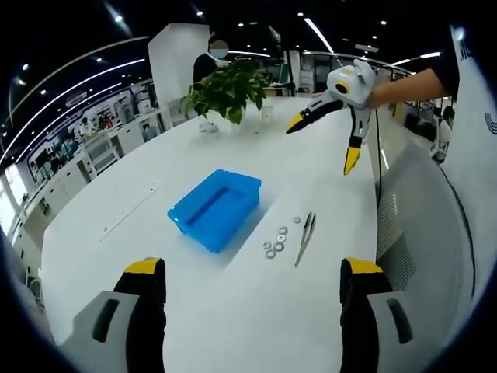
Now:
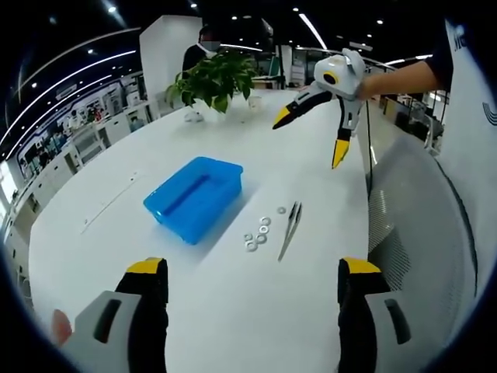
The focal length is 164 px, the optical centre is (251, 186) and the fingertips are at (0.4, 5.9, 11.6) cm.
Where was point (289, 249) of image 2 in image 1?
[304, 256]
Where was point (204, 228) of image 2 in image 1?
[226, 238]
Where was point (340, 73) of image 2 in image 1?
[351, 83]
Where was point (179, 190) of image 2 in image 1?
[201, 202]
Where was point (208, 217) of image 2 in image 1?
[230, 227]
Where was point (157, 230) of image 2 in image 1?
[180, 239]
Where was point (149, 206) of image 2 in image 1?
[173, 216]
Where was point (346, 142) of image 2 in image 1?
[357, 149]
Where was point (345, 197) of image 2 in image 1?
[358, 206]
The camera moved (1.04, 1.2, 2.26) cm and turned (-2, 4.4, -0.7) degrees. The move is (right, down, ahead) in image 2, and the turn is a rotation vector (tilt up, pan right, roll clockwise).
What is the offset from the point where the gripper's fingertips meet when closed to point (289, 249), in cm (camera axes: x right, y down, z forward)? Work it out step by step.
In image 1: (304, 256)
Lens distortion: small
Without the rotation = (304, 256) rotated by (2, -4.4, 0.7) degrees = (289, 248)
Shift in y = 248 - 249 = -1 px, too small to triangulate
Depth by eye ≈ 22.8 cm
Right of the camera ≈ 5.7 cm
Down from the camera ≈ 9.5 cm
Offset = (right, down, depth) - fingertips = (5.7, 9.5, 22.8) - (0.4, 5.9, 11.6) = (5.3, 3.6, 11.2) cm
Between the fingers? no
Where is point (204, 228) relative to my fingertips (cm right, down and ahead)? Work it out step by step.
In image 1: (226, 238)
Lens distortion: small
Without the rotation = (226, 238) rotated by (2, -4.4, 0.7) degrees = (213, 232)
Shift in x = 213 - 204 = 9 px, too small to triangulate
Depth by eye ≈ 25.2 cm
Right of the camera ≈ -7.6 cm
Down from the camera ≈ 6.9 cm
Offset = (right, down, depth) - fingertips = (-7.6, 6.9, 25.2) - (0.4, 5.9, 11.6) = (-8.0, 1.0, 13.6) cm
Between the fingers? no
